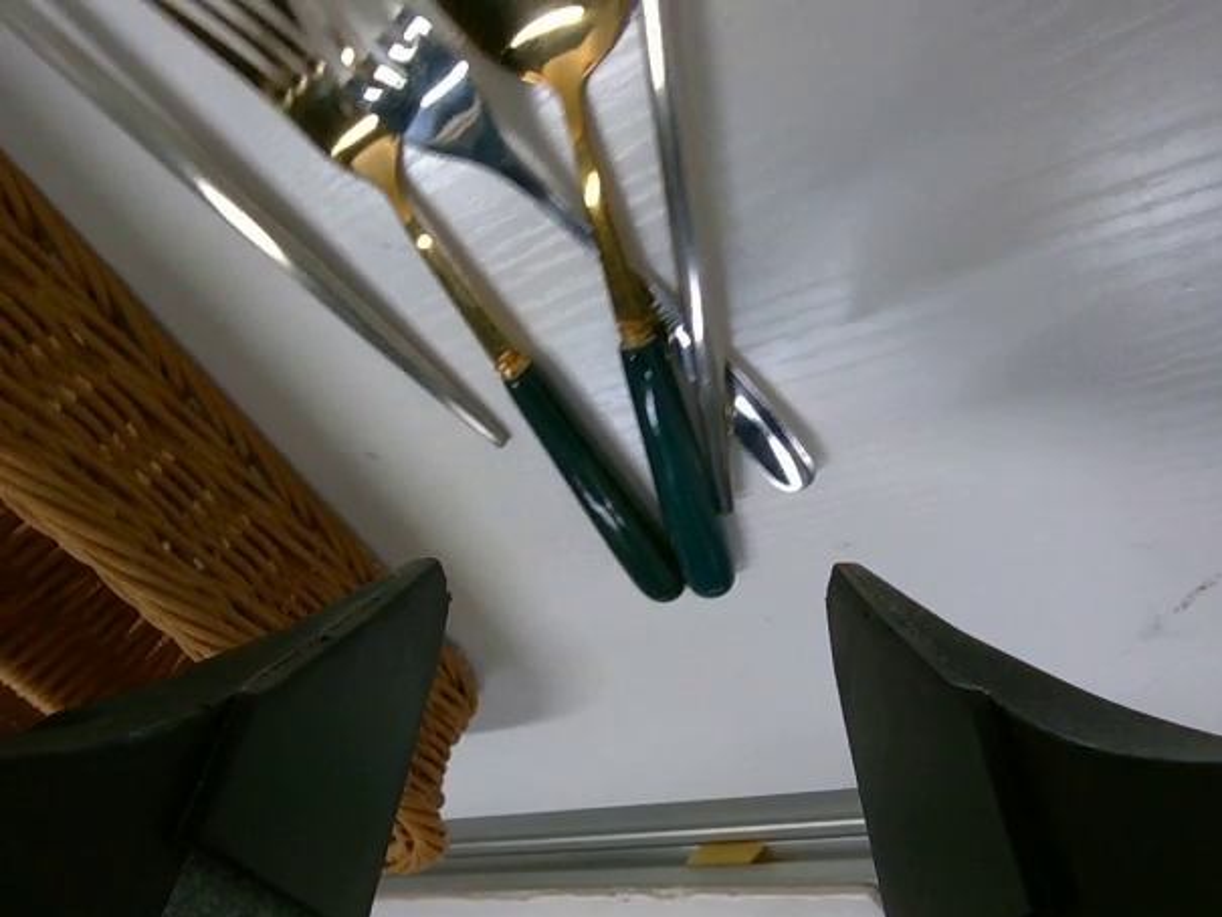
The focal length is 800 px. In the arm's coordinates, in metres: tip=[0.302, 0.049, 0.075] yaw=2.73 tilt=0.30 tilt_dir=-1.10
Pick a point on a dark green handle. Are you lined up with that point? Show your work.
Dark green handle: pixel (639, 544)
Spot straight below the gripper: (700, 407)
Gap right in the image ~ -0.015 m
Gap up in the image ~ -0.047 m
Image right, in the arm's axes = (cos(yaw), sin(yaw)) = (cos(2.73), sin(2.73)) = (-0.916, 0.400)
Image up, in the arm's axes = (-sin(yaw), cos(yaw)) = (-0.400, -0.916)
Move = gap right * image right + gap up * image up = -0.015 * (-0.916, 0.400) + (-0.047) * (-0.400, -0.916) = (0.033, 0.037) m
Target = tip + move = (0.302, 0.049) + (0.033, 0.037) = (0.335, 0.086) m
Distance to move = sqrt(0.033**2 + 0.037**2) = 0.050 m
Lined up (within 0.02 m)? 0.050 >= 0.02, so no
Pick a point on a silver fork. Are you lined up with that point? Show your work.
Silver fork: pixel (419, 85)
Spot straight below the gripper: (700, 407)
Gap right in the image ~ -0.058 m
Gap up in the image ~ 0.071 m
Image right, in the arm's axes = (cos(yaw), sin(yaw)) = (cos(2.73), sin(2.73)) = (-0.916, 0.400)
Image up, in the arm's axes = (-sin(yaw), cos(yaw)) = (-0.400, -0.916)
Move = gap right * image right + gap up * image up = -0.058 * (-0.916, 0.400) + 0.071 * (-0.400, -0.916) = (0.025, -0.088) m
Target = tip + move = (0.302, 0.049) + (0.025, -0.088) = (0.327, -0.039) m
Distance to move = sqrt(0.025**2 + (-0.088)**2) = 0.091 m
Lined up (within 0.02 m)? 0.091 >= 0.02, so no
